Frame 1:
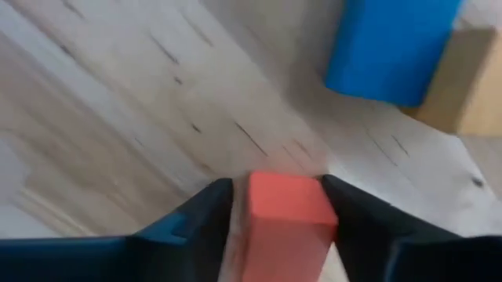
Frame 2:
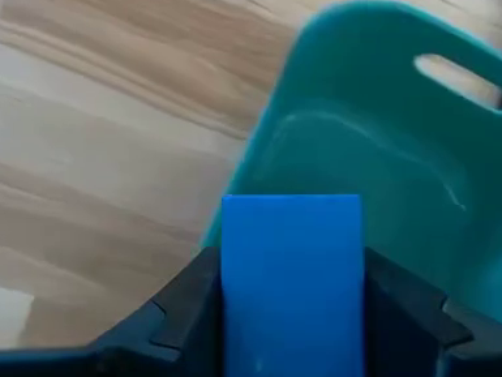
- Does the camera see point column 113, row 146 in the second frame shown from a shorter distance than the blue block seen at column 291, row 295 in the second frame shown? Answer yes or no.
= No
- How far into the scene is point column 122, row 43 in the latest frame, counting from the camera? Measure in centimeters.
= 20.2
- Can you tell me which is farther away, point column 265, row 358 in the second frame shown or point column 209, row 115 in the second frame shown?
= point column 209, row 115 in the second frame shown
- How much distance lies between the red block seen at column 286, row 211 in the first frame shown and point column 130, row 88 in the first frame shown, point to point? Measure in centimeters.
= 7.1
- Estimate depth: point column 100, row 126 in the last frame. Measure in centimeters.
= 20.0
